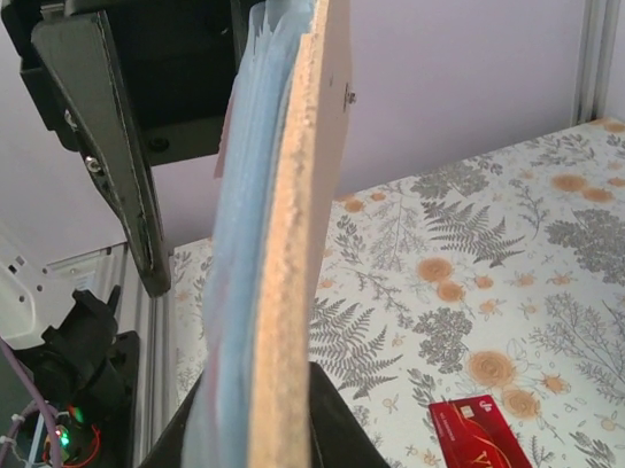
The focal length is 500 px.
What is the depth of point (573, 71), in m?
0.749
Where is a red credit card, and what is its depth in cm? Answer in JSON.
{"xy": [485, 458], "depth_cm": 40.8}
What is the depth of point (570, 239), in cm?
57.7
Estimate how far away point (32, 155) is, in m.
0.703
